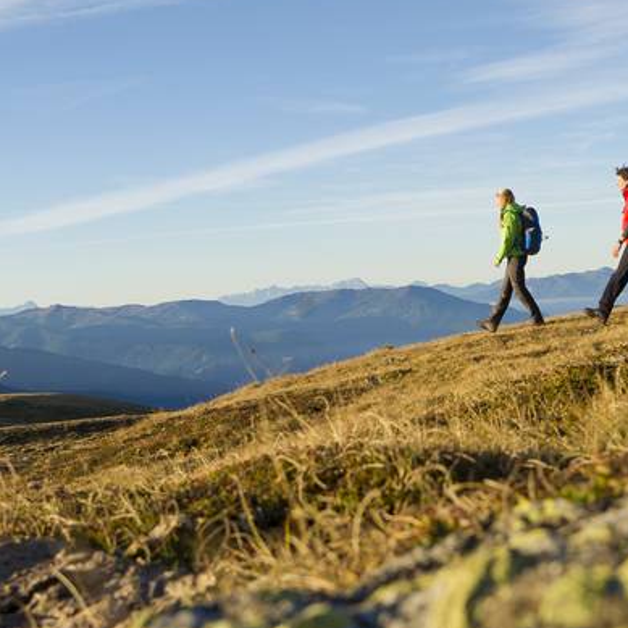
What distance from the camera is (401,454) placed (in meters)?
5.72

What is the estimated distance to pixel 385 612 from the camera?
106 inches

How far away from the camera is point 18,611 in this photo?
4.89 meters

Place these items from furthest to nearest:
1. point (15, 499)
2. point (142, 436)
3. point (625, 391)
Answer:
point (142, 436) > point (625, 391) > point (15, 499)

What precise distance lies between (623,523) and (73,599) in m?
3.05

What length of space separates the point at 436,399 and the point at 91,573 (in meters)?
9.96

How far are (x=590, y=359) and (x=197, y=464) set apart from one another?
6.62 m

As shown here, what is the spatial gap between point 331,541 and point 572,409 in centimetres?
670

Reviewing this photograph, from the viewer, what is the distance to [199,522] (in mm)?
5457

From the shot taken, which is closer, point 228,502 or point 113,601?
point 113,601

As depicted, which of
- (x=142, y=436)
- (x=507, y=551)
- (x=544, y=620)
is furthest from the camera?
(x=142, y=436)

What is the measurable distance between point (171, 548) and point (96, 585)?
509mm

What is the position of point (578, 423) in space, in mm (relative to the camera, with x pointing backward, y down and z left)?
(-8228, 994, -2384)

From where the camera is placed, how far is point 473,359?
68.4ft

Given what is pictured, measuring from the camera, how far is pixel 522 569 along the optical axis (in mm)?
2615

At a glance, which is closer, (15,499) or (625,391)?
(15,499)

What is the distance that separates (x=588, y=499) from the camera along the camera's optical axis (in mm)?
3462

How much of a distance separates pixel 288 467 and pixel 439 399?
8.41m

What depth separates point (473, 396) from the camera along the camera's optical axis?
41.8 ft

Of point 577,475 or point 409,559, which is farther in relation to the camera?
point 577,475

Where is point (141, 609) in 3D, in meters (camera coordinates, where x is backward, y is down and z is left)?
(-4.40, 1.41, 0.82)

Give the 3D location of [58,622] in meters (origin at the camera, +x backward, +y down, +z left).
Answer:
(-4.59, 1.53, 1.26)

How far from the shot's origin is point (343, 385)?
70.0 ft
